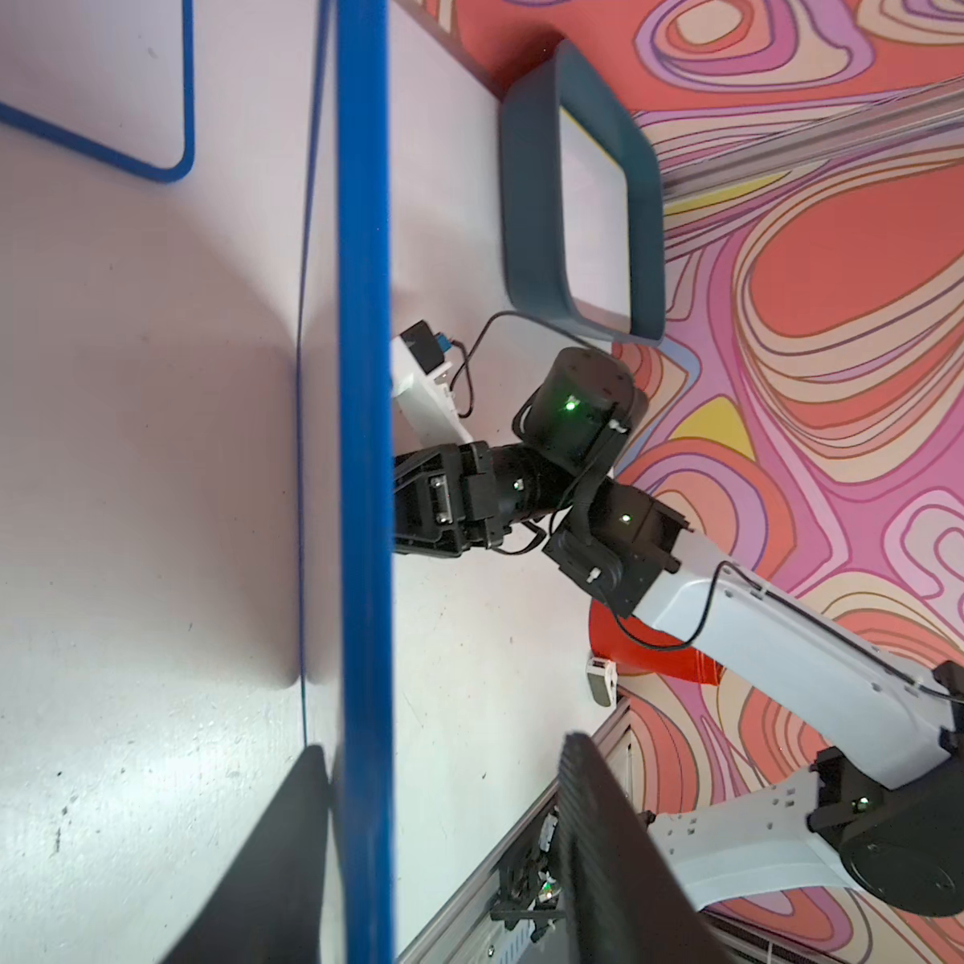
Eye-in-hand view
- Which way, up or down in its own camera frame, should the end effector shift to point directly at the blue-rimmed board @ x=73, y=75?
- Up
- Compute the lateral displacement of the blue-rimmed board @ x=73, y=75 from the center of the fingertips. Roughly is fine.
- Left 160 mm
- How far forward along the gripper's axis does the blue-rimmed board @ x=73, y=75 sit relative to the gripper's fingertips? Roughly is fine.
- 232 mm
